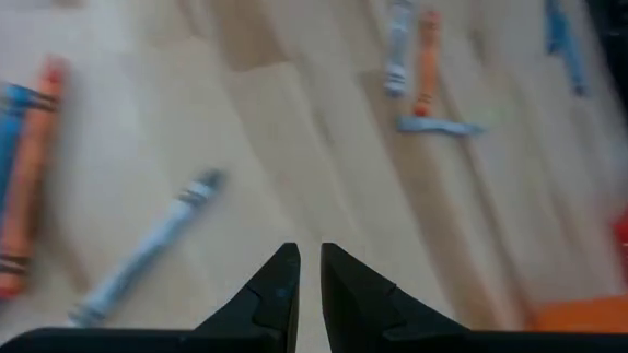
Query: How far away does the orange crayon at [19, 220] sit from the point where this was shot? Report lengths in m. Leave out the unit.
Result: 0.125
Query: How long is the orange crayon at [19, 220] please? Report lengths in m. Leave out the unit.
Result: 0.094
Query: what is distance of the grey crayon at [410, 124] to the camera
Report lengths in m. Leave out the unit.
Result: 0.232
